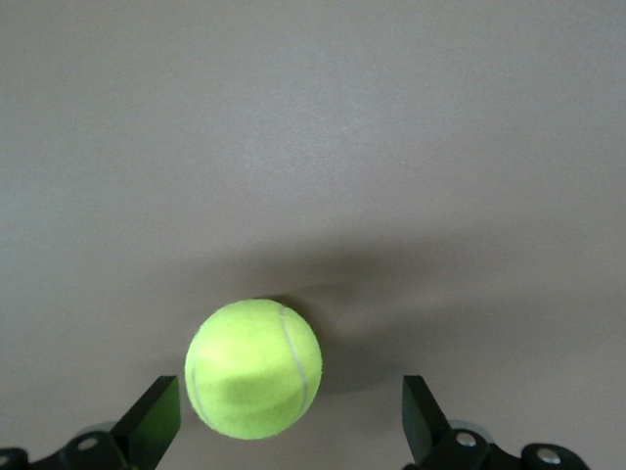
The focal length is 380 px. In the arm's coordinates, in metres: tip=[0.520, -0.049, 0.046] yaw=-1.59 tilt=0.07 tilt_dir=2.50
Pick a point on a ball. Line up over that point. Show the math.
Ball: at (253, 368)
Where the gripper would land: (292, 380)
Error right in the picture ≈ -0.016 m
Error up in the picture ≈ 0.007 m
Picture right, in the arm's axes = (cos(yaw), sin(yaw)) = (cos(-1.59), sin(-1.59)) = (-0.019, -1.000)
Picture up, in the arm's axes = (-sin(yaw), cos(yaw)) = (1.000, -0.019)
Move = error right × picture right + error up × picture up = -0.016 × (-0.019, -1.000) + 0.007 × (1.000, -0.019) = (0.007, 0.016) m
Goal = tip + move = (0.520, -0.049) + (0.007, 0.016) = (0.527, -0.033) m
Length of the move = √(0.007² + 0.016²) = 0.017 m
Lined up before the move (within 0.02 m)? 0.017 < 0.02, so yes
